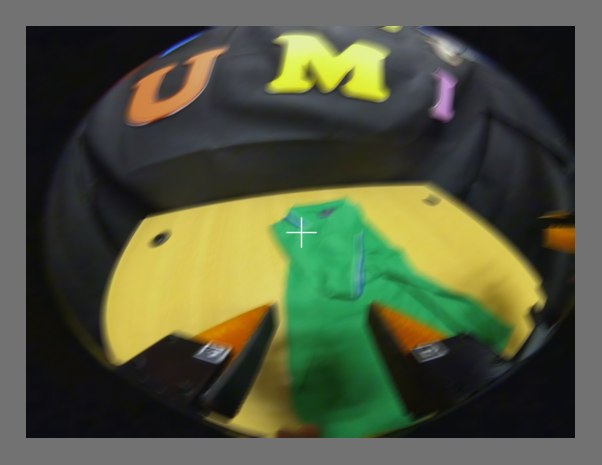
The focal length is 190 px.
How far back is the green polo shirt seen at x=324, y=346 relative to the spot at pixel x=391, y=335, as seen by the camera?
Just about 9.9 cm.
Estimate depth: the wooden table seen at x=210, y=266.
The depth is 29.5 cm.
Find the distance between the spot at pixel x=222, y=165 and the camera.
The depth is 41.8 cm.
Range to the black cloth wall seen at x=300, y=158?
Depth: 45.2 cm.
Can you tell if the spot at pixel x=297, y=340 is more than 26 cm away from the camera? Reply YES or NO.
NO
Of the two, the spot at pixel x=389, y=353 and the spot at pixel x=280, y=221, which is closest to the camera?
It's the spot at pixel x=389, y=353.
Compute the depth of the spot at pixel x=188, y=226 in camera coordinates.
Its depth is about 39.3 cm.
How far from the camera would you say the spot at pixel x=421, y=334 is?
Its depth is about 7.5 cm.
